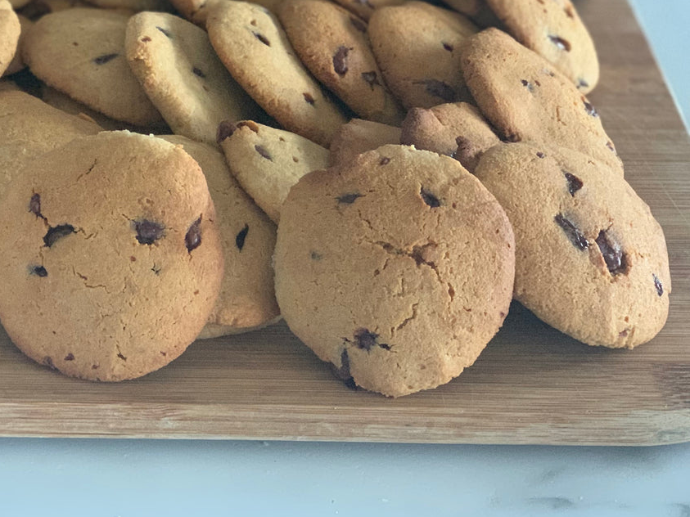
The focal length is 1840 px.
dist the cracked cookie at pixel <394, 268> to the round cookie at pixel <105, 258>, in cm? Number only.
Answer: 8.1
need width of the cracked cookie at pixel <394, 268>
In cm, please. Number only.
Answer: 6.9
